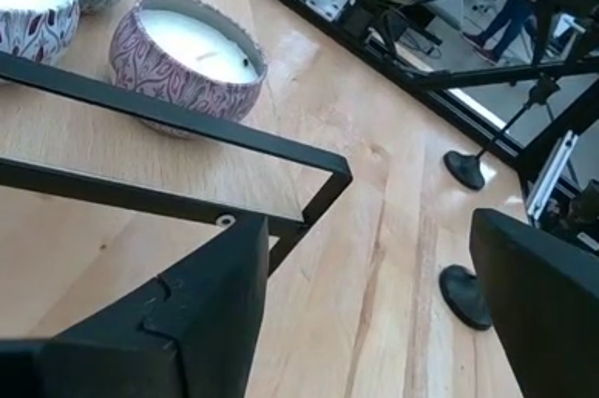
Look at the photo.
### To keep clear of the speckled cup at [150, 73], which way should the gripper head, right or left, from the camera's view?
right

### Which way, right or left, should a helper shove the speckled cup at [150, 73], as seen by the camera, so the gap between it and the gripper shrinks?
right

